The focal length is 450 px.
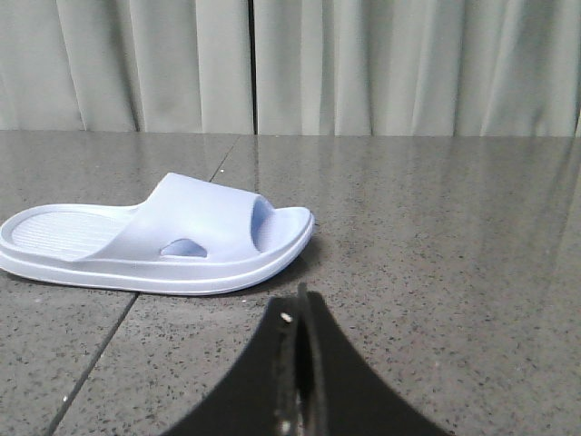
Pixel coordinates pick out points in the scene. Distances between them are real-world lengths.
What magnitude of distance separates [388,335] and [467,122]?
0.555m

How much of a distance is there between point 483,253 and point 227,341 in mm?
219

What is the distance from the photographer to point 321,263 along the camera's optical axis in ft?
1.130

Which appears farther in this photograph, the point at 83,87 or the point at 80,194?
the point at 83,87

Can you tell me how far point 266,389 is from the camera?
7.3cm

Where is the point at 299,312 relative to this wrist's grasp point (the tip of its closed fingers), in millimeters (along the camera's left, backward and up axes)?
(0, 15, 8)

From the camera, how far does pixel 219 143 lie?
0.699 meters

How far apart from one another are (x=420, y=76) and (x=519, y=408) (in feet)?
1.825

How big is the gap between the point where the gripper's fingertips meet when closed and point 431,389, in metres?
0.144

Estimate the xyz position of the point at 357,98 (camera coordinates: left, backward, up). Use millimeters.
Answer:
(-109, -702, 170)

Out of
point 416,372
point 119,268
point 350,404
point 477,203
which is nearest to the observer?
point 350,404

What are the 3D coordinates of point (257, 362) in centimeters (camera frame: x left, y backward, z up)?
(0.5, -8.1, -2.8)

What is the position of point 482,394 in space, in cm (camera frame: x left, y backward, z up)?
(-9.7, -22.4, -9.3)

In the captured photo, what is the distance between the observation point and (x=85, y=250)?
0.317 meters

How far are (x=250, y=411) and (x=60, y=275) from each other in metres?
0.287

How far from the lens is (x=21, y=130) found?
30.33 inches

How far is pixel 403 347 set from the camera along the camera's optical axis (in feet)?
0.839

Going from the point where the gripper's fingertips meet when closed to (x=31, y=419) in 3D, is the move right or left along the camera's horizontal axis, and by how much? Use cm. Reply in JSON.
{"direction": "left", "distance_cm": 12.3}

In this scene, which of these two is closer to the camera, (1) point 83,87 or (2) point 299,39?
(2) point 299,39

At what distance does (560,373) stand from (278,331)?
0.701 ft

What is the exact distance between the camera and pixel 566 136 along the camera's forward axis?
718 millimetres

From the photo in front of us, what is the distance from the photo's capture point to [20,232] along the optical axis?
0.342 m

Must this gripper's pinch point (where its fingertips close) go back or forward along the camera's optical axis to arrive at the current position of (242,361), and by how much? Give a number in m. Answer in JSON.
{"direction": "back", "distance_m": 0.035}

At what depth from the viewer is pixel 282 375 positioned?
0.253 ft

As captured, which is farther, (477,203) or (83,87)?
(83,87)

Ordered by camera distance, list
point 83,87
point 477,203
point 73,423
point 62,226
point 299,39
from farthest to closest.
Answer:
point 83,87 → point 299,39 → point 477,203 → point 62,226 → point 73,423

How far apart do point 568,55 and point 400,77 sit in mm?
241
